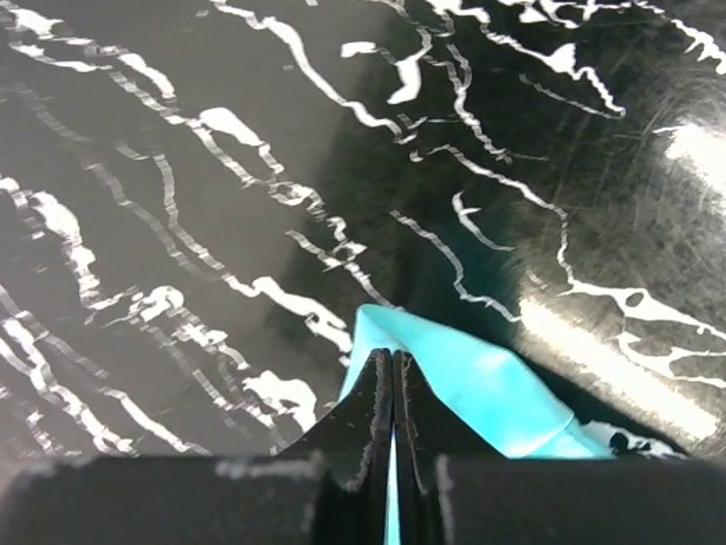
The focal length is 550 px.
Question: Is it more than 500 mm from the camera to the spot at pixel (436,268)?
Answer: No

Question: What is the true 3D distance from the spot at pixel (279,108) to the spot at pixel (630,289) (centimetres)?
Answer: That's roughly 14.2 cm.

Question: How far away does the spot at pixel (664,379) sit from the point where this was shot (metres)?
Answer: 0.185 m or so.

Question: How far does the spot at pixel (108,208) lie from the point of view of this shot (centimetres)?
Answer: It's 26.9 cm away.

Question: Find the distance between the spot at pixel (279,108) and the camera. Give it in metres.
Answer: About 0.209 m.

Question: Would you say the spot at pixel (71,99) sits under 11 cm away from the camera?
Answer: No

